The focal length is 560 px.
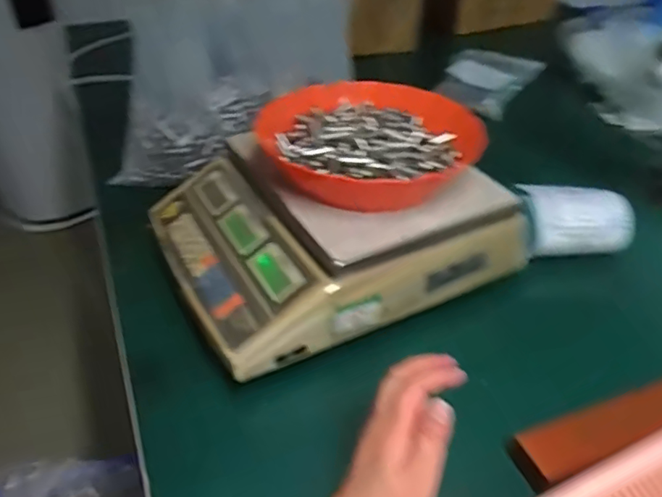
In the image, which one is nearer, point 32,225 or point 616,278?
point 616,278

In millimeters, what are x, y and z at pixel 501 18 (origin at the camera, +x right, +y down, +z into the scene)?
(392, -528, 1292)

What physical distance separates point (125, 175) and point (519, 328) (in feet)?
1.749

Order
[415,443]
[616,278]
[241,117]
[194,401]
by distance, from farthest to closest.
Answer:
[241,117]
[616,278]
[194,401]
[415,443]

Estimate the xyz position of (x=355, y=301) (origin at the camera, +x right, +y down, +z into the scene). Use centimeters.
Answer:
(2.1, 4.5, 47.9)

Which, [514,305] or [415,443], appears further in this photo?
[514,305]

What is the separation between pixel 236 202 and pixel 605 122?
65.1cm

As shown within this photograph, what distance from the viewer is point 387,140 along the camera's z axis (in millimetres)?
520

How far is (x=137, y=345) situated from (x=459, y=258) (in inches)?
12.87

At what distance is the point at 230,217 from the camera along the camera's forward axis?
565 mm

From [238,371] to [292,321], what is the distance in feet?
0.196

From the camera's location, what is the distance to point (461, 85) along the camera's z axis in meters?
1.002

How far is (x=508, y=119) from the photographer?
941 mm

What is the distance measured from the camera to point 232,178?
587mm

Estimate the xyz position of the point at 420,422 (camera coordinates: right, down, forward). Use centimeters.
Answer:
(5.7, 11.0, 35.7)

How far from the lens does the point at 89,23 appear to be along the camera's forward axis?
4.665ft

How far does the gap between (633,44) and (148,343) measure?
3.162 ft

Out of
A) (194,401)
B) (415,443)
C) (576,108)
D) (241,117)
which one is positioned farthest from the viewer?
(576,108)

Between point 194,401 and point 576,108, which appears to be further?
point 576,108

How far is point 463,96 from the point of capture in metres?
1.011

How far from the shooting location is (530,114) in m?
0.942

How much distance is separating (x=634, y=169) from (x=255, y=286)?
63.6 cm

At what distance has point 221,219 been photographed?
22.34 inches
